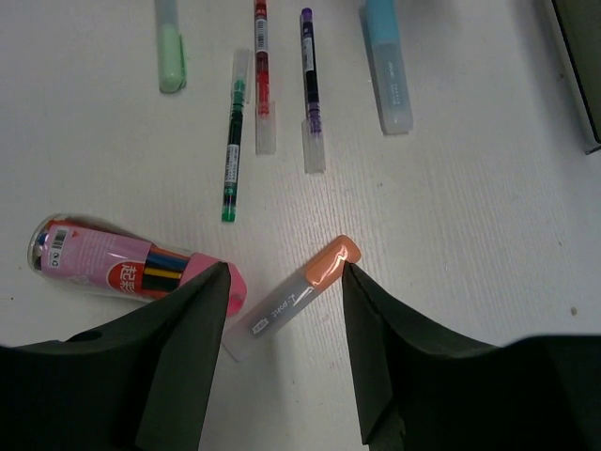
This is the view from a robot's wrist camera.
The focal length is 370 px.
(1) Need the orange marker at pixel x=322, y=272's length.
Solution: 11.7 cm
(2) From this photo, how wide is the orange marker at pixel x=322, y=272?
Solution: 2.4 cm
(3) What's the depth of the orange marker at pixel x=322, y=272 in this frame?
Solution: 26.3 cm
